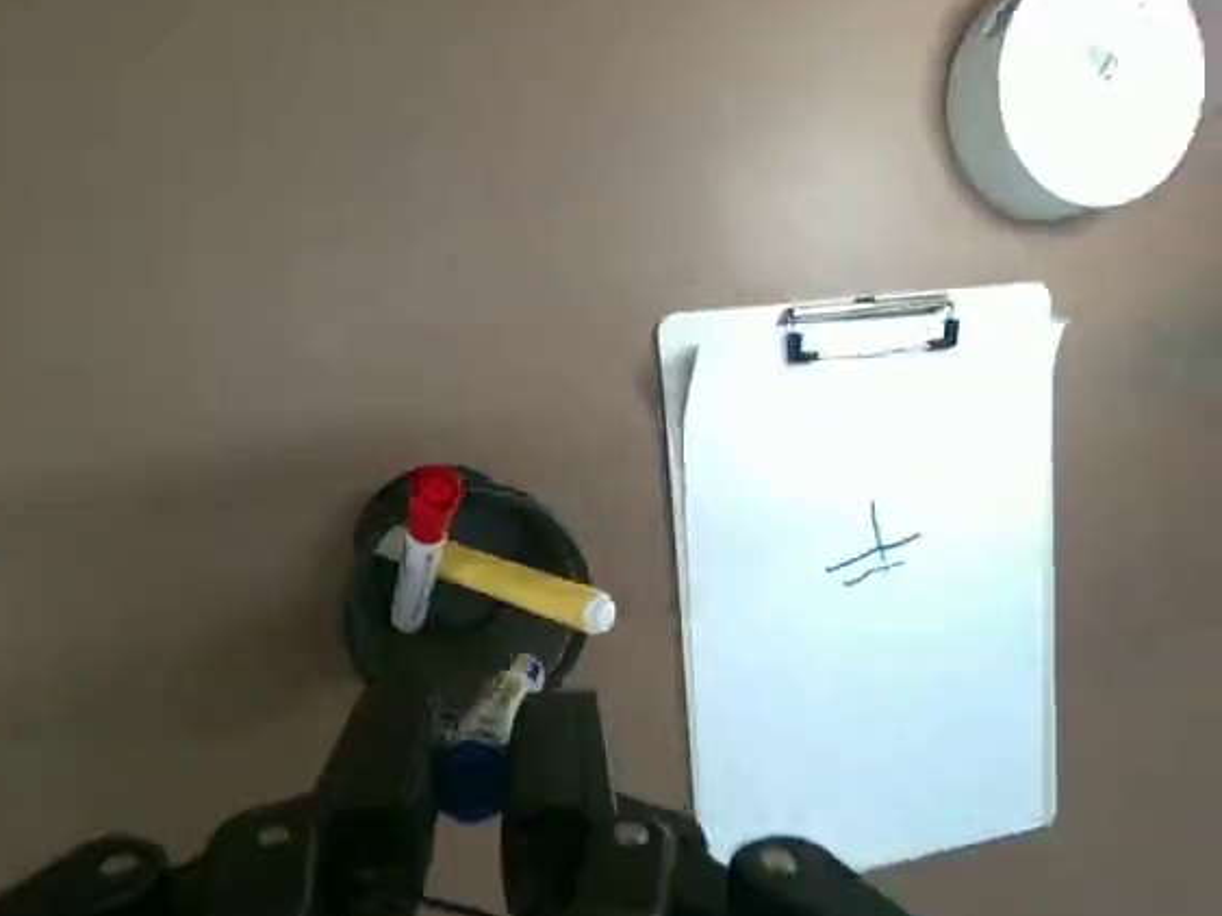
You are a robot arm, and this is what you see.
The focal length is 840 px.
closest to cam between the yellow pen near (517,584) and the clip? Answer: The yellow pen
Farther one, the black pen cup or the red pen near (424,535)? Answer: The black pen cup
The clip: how wide? I need it in mm. Answer: 30 mm
Determine the distance from the red pen near (424,535) to the yellow pen near (517,584). I need it in mm. Answer: 49 mm
